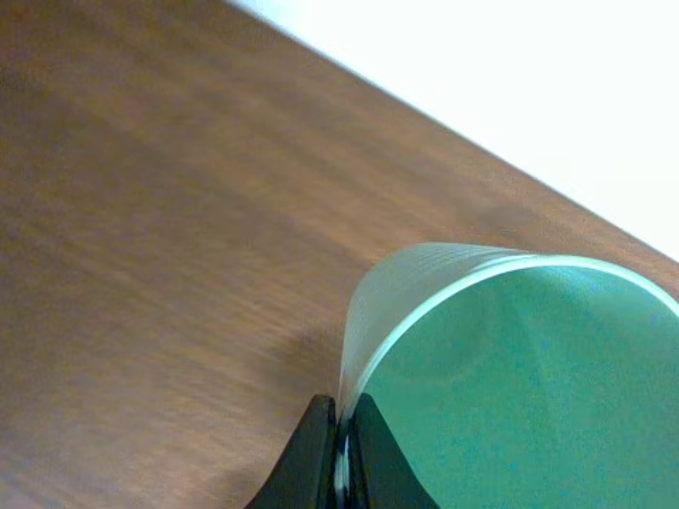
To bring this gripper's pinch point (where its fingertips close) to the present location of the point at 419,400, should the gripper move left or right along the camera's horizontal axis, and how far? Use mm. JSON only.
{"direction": "right", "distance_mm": 29}

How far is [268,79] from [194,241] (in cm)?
15.2

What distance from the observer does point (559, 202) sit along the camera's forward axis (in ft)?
1.41

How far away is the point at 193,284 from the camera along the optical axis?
0.35m

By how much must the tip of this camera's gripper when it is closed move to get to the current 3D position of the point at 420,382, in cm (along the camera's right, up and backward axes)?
(3.1, -1.5, -7.9)

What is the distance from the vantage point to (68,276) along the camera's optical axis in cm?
33.3

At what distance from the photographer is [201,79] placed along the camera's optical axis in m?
0.38

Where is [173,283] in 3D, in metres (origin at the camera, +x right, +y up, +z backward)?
(-0.125, -0.022, -0.346)

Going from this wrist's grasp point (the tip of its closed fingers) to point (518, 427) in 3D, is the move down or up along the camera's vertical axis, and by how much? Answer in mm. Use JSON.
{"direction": "down", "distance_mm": 24}

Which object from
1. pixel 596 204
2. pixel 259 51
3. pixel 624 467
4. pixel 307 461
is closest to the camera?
pixel 307 461

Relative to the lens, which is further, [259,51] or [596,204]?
[596,204]

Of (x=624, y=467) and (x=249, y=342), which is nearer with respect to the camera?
(x=624, y=467)

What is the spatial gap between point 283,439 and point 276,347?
6.8 cm

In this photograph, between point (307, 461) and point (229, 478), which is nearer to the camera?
point (307, 461)

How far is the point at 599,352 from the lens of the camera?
133mm

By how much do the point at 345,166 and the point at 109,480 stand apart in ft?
0.96

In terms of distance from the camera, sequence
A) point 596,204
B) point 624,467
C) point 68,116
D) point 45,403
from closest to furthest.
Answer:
point 624,467
point 45,403
point 68,116
point 596,204

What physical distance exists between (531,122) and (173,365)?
35.1cm

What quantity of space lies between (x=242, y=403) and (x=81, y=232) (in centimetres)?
17.4

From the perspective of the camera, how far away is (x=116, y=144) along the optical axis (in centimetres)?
35.7

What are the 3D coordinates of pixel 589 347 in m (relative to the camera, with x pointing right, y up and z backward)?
(0.075, -0.028, -0.137)

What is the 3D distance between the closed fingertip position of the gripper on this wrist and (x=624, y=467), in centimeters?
8.3

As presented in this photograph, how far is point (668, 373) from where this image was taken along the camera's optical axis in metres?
0.11

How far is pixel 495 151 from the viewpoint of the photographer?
420mm

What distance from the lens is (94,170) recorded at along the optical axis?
350 mm

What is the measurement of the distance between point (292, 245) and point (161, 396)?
14.7 centimetres

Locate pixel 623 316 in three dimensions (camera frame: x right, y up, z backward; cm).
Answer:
(7.4, -1.6, -11.8)
